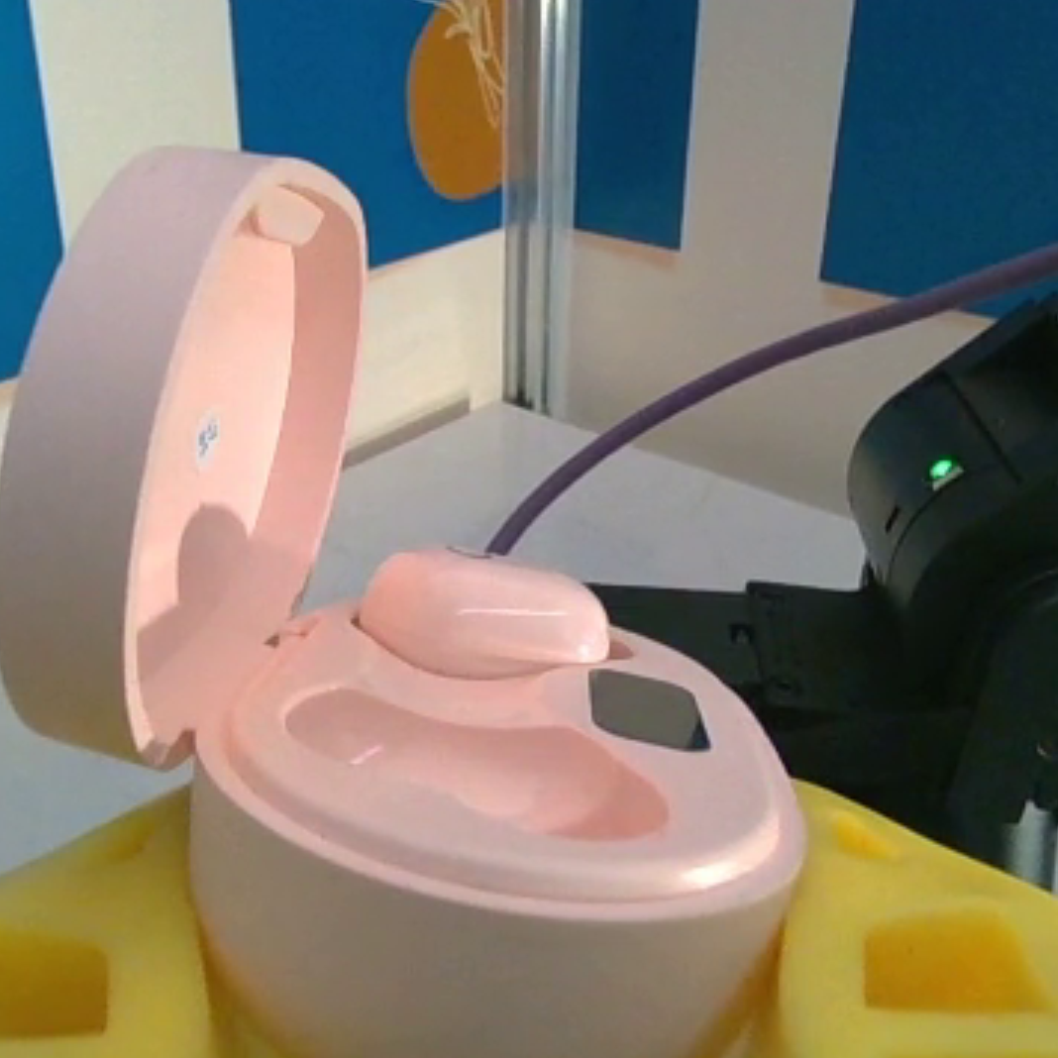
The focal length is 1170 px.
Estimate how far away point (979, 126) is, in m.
0.703
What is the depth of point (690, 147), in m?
0.835
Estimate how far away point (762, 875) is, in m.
0.067
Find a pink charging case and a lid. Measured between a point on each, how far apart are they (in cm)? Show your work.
Pink charging case: at (497, 839), depth ≈ 6.2 cm
Lid: at (167, 310), depth ≈ 6.7 cm
Offset in the image plane ≈ 3.4 cm
Depth offset = 6.7 − 6.2 = 0.5 cm
Straight-line distance = √(offset in the image plane² + depth offset²) = √(3.4² + 0.5²) = 3.4 cm
